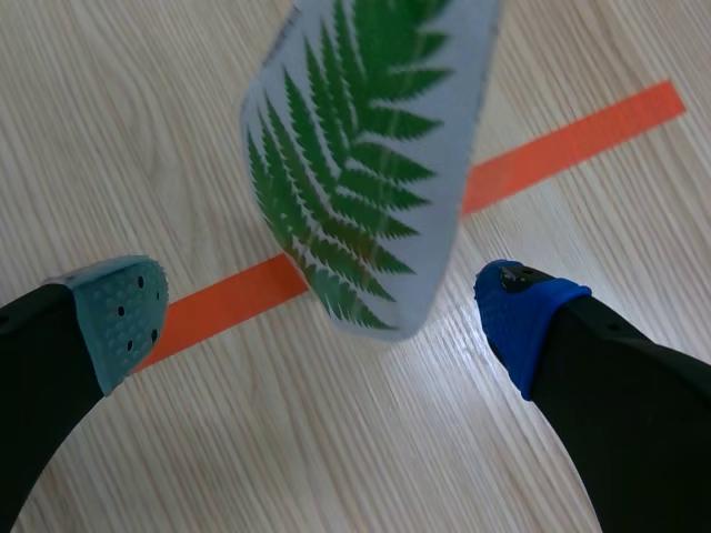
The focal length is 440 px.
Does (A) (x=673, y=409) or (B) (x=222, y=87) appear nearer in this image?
(A) (x=673, y=409)

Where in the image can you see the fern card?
(367,167)

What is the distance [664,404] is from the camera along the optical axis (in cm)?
6.4

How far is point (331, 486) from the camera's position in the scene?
0.184 metres

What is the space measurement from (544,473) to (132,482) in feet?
0.583

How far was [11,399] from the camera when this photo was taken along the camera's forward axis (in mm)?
75

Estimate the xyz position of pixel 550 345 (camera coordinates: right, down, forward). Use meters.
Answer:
(0.041, 0.018, 0.094)

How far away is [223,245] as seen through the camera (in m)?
0.197

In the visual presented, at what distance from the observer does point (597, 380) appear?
79mm

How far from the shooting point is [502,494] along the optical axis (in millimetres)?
190

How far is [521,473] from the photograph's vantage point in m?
0.193

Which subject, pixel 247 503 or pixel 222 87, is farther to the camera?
pixel 222 87

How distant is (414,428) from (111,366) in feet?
0.433

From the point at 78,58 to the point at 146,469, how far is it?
0.626 ft

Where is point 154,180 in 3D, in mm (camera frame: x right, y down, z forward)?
(-95, -39, 198)

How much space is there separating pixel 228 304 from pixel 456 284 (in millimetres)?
104

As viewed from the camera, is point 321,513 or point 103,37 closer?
point 321,513

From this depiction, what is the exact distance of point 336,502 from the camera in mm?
183
